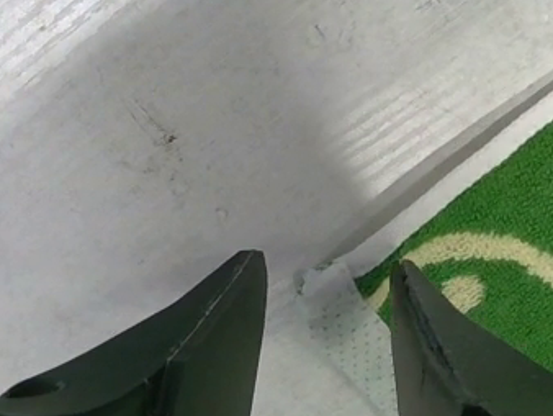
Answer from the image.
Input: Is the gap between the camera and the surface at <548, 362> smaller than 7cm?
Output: no
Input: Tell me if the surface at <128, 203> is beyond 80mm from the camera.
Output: yes
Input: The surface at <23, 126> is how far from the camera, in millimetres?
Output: about 142mm
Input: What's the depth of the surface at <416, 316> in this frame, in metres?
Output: about 0.102m
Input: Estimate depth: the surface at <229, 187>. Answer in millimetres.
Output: about 151mm
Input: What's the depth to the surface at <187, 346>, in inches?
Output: about 3.6in
